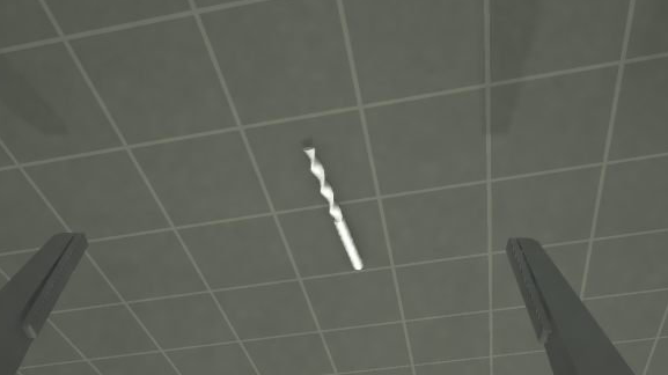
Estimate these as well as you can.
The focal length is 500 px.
The Euclidean distance from the gripper fingertips to the drill bit at (335, 210) is 0.023 meters.
The Euclidean distance from the gripper fingertips to the surface at (102, 308) is 0.094 meters.
The Euclidean distance from the gripper fingertips to the surface at (575, 110) is 0.076 meters.
